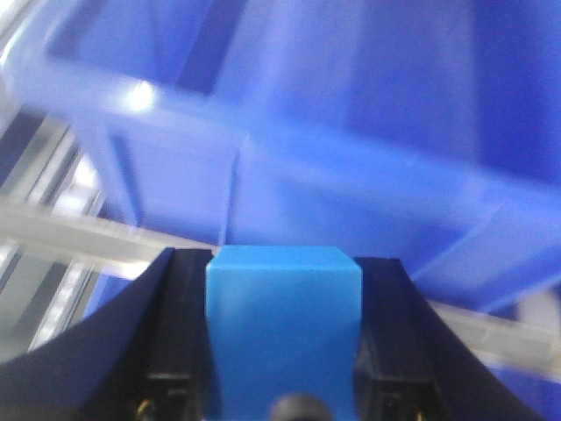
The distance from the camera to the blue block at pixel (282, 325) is 9 cm.
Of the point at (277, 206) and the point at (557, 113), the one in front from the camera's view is the point at (277, 206).
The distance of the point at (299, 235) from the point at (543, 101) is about 25 cm.
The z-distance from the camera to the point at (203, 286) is 10 cm.
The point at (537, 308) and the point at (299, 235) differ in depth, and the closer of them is the point at (299, 235).
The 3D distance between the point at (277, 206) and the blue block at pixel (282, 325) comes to 17 cm.
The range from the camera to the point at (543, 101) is 37 cm.
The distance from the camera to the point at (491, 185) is 21 cm.
